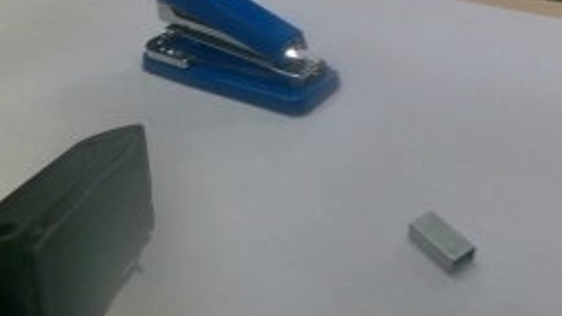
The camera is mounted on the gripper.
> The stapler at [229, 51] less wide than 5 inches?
yep
